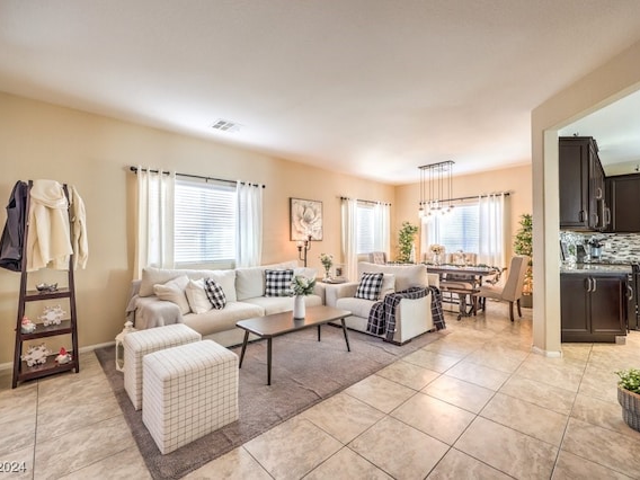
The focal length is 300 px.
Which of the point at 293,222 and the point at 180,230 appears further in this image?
the point at 293,222

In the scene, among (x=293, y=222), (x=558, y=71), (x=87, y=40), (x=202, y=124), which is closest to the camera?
(x=87, y=40)

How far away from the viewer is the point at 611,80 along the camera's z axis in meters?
2.47

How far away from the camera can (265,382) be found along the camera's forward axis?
271 centimetres

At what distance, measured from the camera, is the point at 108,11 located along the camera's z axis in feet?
6.38

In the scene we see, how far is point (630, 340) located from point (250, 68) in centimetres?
538

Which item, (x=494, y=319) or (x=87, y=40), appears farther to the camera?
(x=494, y=319)

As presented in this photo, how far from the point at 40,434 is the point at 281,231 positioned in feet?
12.6

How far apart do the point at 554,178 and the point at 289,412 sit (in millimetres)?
3543

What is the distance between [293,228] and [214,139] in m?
1.99

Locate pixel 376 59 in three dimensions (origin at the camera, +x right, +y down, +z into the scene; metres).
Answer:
(0.46, -1.45, 2.43)

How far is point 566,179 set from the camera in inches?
145

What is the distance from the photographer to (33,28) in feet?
6.91

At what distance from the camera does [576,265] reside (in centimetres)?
419

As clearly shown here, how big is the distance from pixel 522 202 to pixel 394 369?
15.6ft

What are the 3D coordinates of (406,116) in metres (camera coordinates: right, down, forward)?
(1.01, -1.45, 3.56)

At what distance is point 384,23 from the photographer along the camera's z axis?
2.02 m

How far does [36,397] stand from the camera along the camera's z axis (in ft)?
8.16

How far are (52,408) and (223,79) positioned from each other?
9.87 feet

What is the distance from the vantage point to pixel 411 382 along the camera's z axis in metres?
2.71

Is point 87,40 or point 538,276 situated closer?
point 87,40

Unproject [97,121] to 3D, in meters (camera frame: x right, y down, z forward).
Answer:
(-2.60, -1.39, 3.55)

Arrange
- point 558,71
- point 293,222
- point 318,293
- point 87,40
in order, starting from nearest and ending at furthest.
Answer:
point 87,40, point 558,71, point 318,293, point 293,222
